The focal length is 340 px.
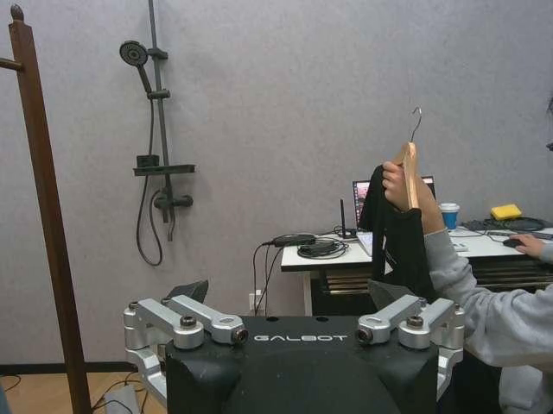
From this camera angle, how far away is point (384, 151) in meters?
1.671

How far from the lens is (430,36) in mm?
1583

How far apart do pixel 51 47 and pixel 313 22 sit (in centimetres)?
133.6

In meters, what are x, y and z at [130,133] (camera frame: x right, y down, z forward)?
(-0.741, -0.394, 1.747)

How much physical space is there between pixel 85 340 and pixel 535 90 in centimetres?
267.6

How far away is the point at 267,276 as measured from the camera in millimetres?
1773

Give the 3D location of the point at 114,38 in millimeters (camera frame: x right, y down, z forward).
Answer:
(-803, -863, 1690)

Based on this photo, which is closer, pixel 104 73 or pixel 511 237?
pixel 511 237

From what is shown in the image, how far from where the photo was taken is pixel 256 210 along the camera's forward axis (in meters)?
1.756

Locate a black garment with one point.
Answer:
(394,234)

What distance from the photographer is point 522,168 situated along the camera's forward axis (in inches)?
64.48

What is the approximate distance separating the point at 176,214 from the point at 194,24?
3.137 feet

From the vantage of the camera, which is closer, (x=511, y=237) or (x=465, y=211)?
(x=511, y=237)

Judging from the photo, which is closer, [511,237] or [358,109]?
[511,237]

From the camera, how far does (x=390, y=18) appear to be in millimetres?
1585

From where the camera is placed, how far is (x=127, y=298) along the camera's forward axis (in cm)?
183.9

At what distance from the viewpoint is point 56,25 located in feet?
5.586

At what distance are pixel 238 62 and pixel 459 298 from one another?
1.446m
